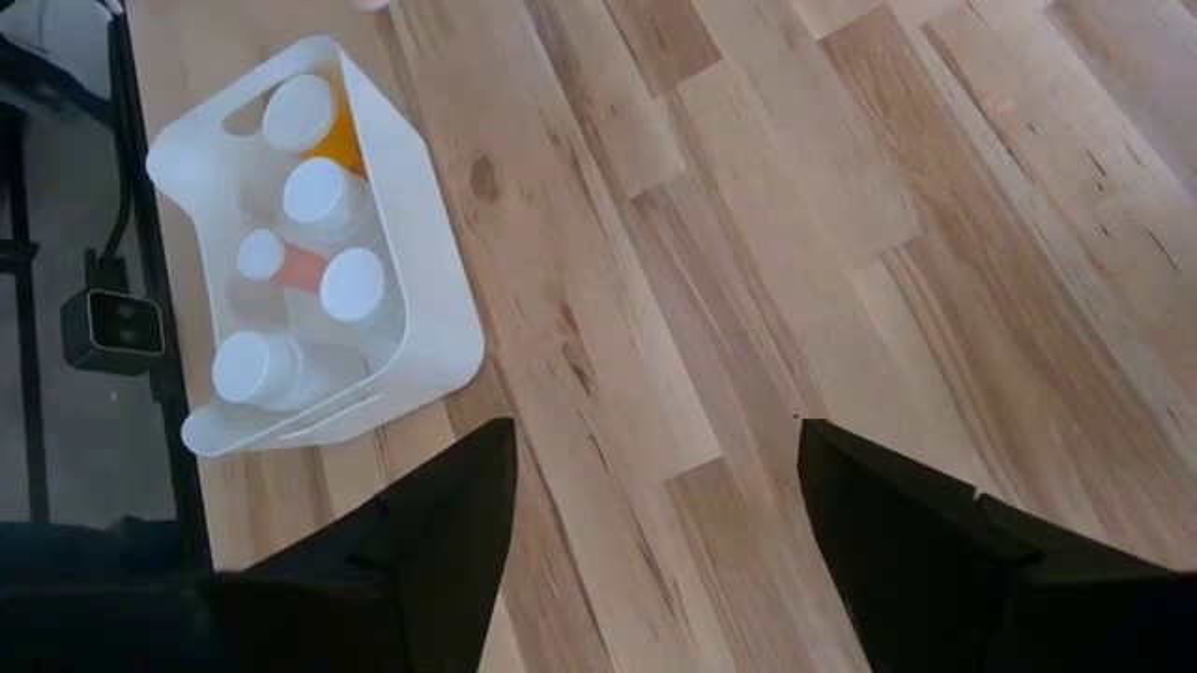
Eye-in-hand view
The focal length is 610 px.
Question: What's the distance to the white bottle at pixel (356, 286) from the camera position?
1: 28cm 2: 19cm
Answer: 1: 28cm

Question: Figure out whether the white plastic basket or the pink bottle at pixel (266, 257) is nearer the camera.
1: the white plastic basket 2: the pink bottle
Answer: 2: the pink bottle

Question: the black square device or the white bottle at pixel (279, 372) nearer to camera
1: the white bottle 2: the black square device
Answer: 1: the white bottle

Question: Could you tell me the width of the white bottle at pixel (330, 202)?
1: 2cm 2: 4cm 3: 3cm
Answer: 2: 4cm

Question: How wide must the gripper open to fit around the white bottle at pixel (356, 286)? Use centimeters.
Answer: 4cm

